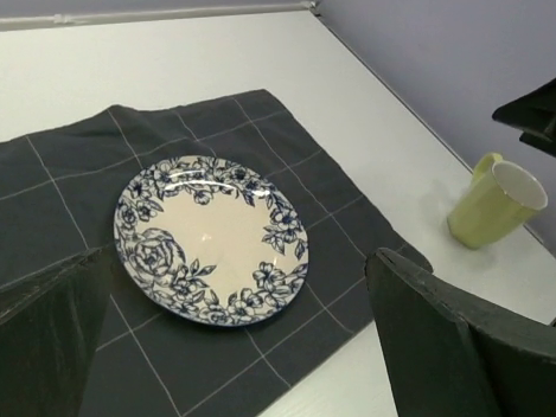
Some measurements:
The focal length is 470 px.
Is the placemat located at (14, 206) on the gripper's right or left side? Answer in a sentence. Answer: Relative to my fingers, the placemat is on my left.
how far forward along the tool axis is the placemat relative to the finger tips
Answer in a sentence. Answer: In the gripper's forward direction, the gap from the tips to the placemat measures 7.6 in.
